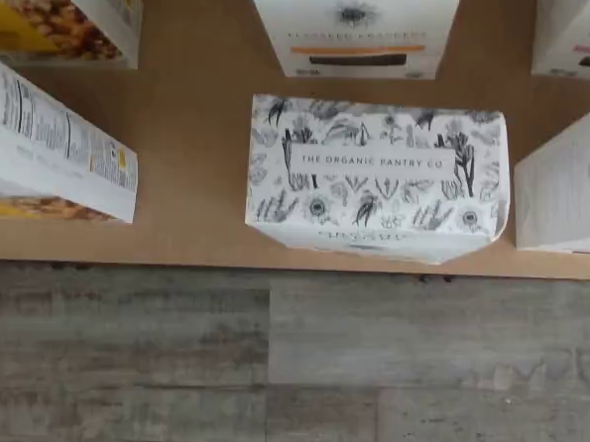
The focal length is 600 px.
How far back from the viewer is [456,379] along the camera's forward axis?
0.511 m

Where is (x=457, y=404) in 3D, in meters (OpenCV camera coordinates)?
(0.138, 0.156, 0.508)

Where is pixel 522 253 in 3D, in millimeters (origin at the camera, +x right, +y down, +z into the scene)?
(171, 24, 450)

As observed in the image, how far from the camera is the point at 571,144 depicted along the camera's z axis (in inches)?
13.06

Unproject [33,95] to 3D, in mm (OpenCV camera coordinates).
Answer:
(-142, -68, 330)

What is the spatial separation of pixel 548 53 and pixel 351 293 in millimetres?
248

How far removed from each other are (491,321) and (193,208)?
0.888ft

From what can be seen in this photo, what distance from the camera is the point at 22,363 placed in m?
0.554

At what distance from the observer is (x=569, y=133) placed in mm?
334

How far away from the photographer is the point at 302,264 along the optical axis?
46.6cm

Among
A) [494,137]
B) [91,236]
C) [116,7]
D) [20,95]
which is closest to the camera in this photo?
[494,137]

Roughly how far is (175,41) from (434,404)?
376 mm

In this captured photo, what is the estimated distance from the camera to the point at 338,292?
1.748ft

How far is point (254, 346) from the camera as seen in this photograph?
53.4cm

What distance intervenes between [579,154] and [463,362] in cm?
24.9

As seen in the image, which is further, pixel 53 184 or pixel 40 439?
pixel 40 439

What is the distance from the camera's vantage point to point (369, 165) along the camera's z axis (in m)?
0.280

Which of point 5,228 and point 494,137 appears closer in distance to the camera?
point 494,137

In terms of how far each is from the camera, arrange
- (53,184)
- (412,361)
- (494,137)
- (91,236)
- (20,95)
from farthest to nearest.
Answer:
(412,361) → (91,236) → (53,184) → (20,95) → (494,137)

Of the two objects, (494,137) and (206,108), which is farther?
(206,108)

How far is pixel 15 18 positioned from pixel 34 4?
1.15 inches

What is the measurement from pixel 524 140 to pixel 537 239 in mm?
99

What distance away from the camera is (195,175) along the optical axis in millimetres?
483
